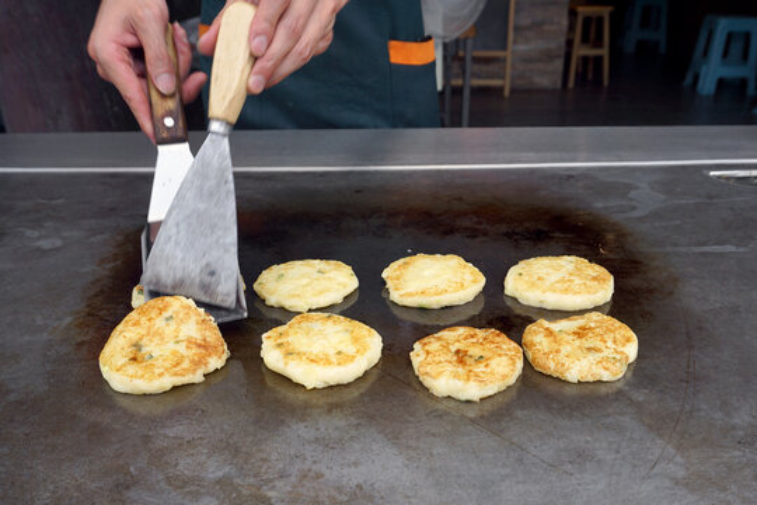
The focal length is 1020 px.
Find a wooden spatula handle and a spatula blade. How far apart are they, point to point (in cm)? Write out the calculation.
Wooden spatula handle: at (168, 104), depth ≈ 77.3 cm
Spatula blade: at (199, 233), depth ≈ 70.9 cm
Gap in the image plane ≈ 10.5 cm
Depth gap = 77.3 − 70.9 = 6.4 cm
Total distance = √(gap in the image plane² + depth gap²) = √(10.5² + 6.4²) = 12.3 cm
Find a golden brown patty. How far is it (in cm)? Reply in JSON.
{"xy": [161, 347], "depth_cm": 68.9}
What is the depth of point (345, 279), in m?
0.772
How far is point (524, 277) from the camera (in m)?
0.766
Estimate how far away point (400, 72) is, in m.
1.133
